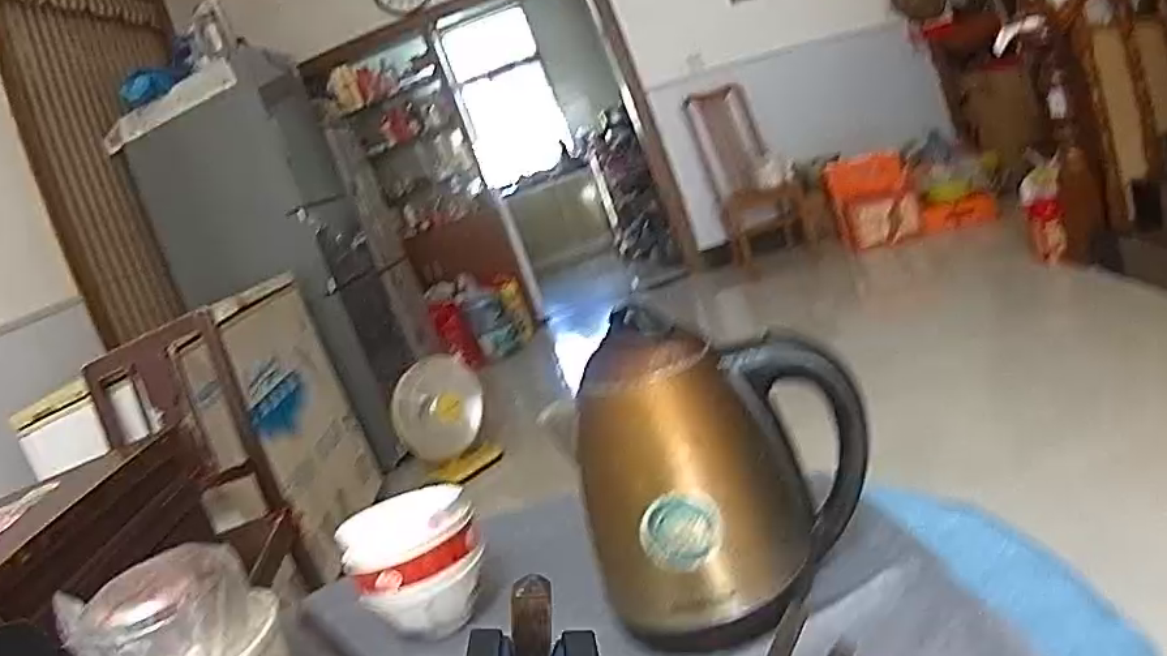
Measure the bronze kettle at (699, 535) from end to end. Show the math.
True size: about 21.1 cm
Opposite edges: (676, 648), (739, 344)
Apparent size = sqrt((739 - 676)^2 + (648 - 344)^2) = 310 px
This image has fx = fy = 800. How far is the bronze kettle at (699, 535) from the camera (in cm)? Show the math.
Distance from the camera = focal length * true size / apparent size = 800 * 21.1 / 310 = 54.5 cm
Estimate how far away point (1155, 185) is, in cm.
216.6
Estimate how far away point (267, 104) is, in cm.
277.7
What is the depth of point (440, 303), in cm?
429.4
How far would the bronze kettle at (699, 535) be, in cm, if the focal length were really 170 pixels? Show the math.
Distance from the camera = focal length * true size / apparent size = 170 * 21.1 / 310 = 11.6 cm
